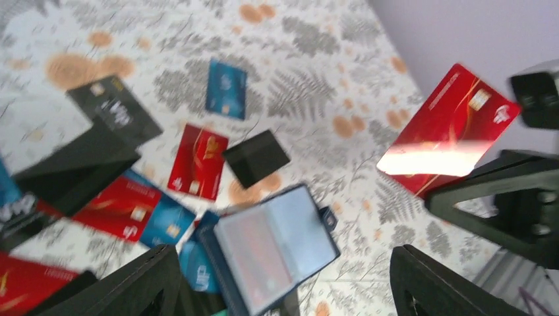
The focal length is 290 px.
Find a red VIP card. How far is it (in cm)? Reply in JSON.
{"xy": [465, 115], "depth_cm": 18.4}
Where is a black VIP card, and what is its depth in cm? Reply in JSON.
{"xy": [103, 98], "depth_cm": 29.7}
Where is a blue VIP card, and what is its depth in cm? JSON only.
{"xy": [226, 95], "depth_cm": 37.7}
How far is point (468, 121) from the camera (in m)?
0.184
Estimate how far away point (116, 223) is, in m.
0.259
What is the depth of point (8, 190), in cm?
23.1
